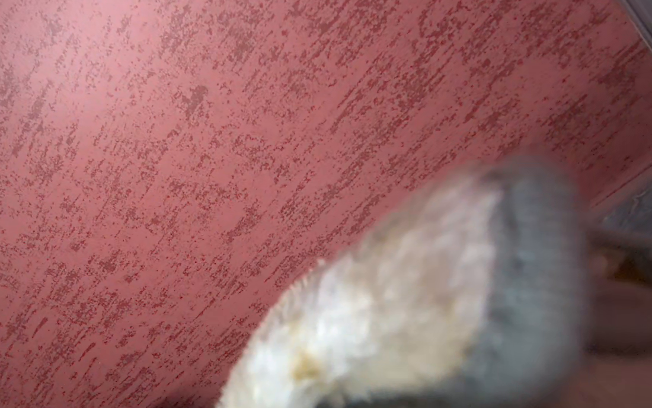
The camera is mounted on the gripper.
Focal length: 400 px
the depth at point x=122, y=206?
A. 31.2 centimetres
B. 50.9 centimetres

B

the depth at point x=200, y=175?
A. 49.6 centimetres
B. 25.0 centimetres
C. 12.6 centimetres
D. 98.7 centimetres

A

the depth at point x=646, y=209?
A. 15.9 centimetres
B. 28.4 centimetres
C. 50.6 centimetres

C

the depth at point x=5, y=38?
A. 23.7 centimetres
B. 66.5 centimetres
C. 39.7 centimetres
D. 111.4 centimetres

C

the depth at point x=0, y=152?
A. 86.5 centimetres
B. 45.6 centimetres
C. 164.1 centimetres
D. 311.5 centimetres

B

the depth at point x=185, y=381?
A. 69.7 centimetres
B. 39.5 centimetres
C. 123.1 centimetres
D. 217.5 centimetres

A

